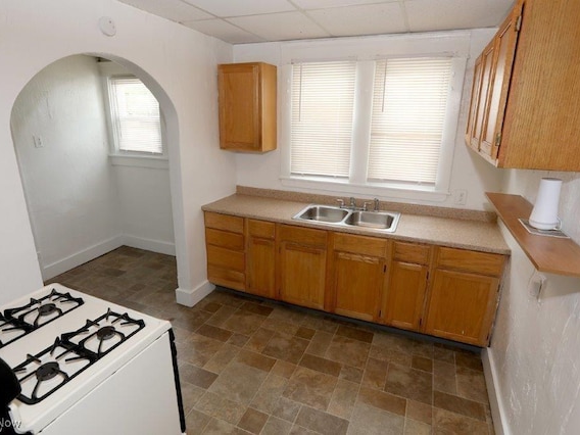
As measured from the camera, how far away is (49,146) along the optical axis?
351cm

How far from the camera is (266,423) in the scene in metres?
2.01

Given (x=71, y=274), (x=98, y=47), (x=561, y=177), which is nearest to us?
(x=561, y=177)

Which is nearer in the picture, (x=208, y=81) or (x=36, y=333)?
(x=36, y=333)

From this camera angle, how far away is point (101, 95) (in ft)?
13.1

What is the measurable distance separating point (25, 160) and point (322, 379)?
335 cm

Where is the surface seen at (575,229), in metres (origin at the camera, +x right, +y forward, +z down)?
(1.11, 1.35, 0.05)

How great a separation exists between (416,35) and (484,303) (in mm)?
2090

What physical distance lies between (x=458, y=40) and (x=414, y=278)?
6.00 feet

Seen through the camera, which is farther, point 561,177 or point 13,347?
point 561,177

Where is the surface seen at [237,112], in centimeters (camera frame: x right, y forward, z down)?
(-48, 314, -95)

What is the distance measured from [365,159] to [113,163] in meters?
3.03

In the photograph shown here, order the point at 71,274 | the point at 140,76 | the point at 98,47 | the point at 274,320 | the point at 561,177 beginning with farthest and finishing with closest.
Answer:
the point at 71,274
the point at 274,320
the point at 140,76
the point at 98,47
the point at 561,177

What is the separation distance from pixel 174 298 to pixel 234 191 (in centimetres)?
124

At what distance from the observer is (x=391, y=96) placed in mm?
2917

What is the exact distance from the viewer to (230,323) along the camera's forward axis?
2.96 m

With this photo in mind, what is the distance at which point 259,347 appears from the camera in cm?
266

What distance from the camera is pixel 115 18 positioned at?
2.18 metres

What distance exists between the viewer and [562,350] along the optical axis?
129 cm

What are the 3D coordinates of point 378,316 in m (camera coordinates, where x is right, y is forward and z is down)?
(0.71, 2.78, 0.79)

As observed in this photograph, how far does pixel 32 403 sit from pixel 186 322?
1.98 m

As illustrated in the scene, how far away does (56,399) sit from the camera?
3.42 feet

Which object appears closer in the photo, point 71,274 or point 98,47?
point 98,47
